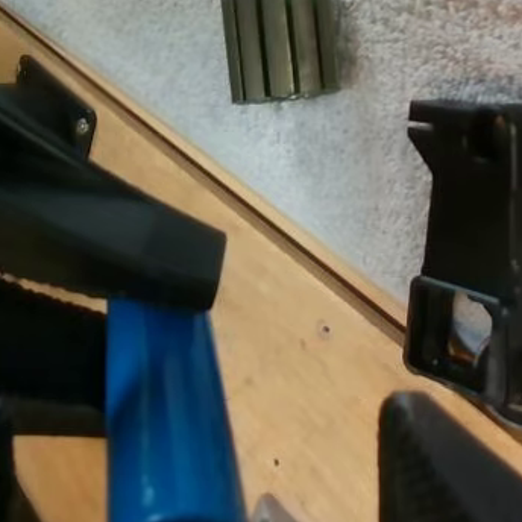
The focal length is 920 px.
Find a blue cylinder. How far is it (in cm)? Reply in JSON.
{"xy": [173, 471], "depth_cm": 11.6}
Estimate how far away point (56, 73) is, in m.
0.503
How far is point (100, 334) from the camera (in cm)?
17.7
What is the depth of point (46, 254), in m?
0.143
